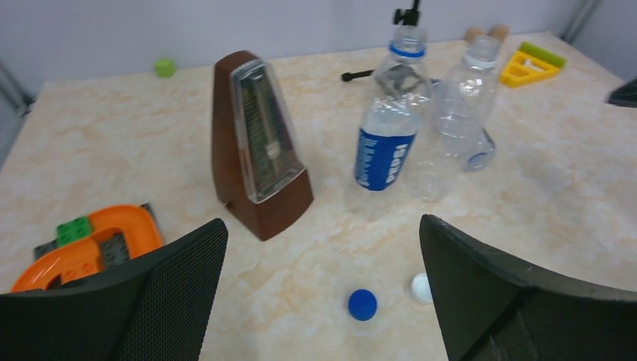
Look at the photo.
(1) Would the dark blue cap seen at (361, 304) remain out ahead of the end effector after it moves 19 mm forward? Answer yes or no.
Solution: yes
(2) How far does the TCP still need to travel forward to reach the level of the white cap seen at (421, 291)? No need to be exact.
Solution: approx. 51 mm
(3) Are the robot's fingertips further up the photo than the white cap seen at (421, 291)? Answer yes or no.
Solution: yes
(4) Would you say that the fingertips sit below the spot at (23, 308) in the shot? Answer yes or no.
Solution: no
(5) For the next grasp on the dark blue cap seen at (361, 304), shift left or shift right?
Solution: right
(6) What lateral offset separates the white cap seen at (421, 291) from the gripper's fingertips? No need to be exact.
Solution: 103 mm right
